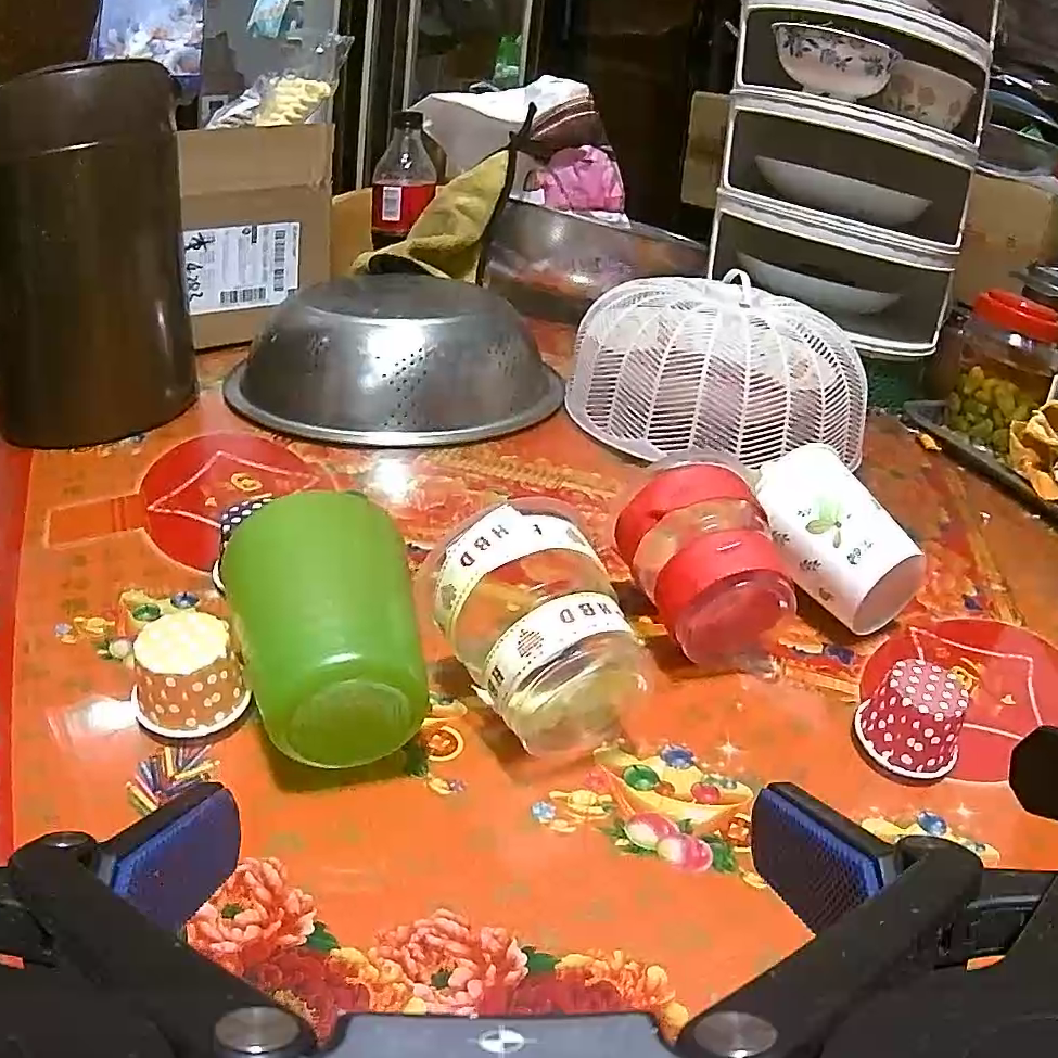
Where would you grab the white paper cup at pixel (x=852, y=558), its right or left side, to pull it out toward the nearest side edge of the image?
right
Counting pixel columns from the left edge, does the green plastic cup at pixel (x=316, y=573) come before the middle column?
yes
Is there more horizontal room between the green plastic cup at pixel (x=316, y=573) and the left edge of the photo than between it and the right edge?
no
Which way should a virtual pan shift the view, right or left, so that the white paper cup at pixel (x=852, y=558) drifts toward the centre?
right
